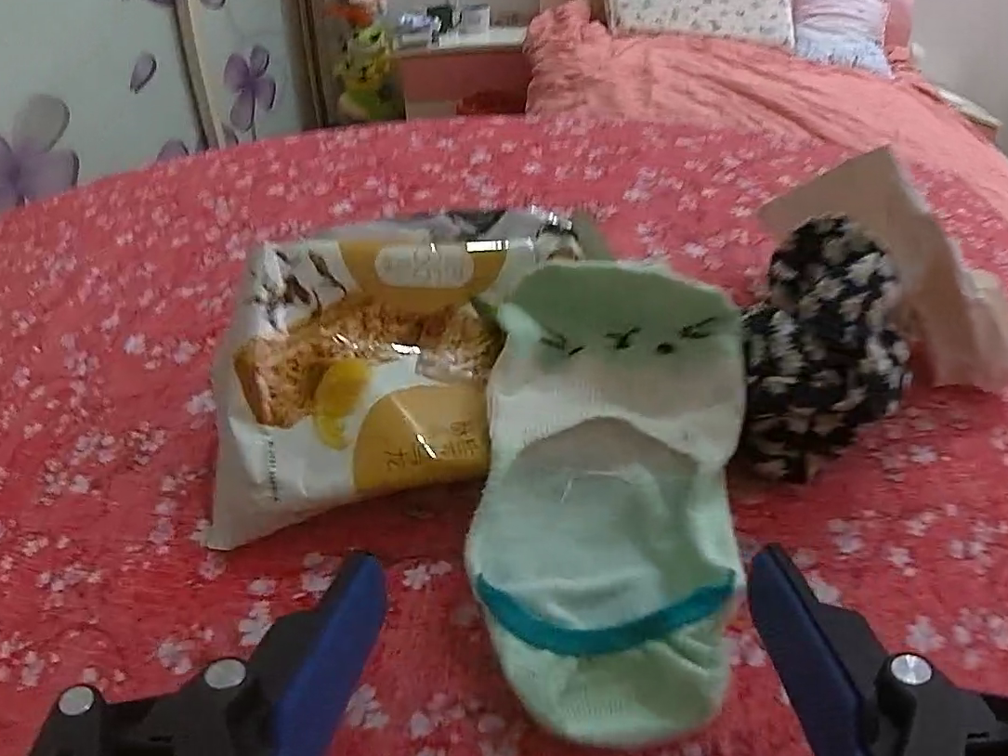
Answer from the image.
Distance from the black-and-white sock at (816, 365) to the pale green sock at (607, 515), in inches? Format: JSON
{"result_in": 2.6}
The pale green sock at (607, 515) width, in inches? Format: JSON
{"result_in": 2.4}
